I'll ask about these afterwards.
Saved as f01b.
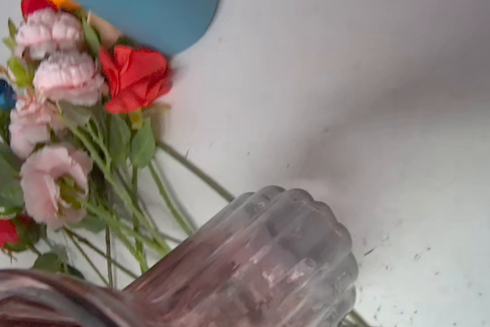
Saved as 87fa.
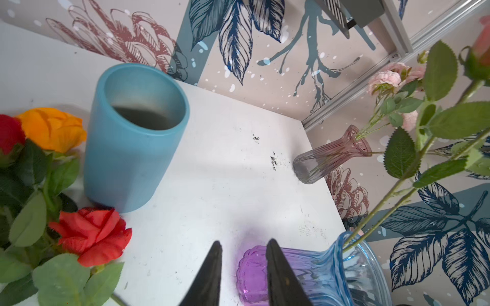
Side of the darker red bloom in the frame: left.
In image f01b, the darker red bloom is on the left.
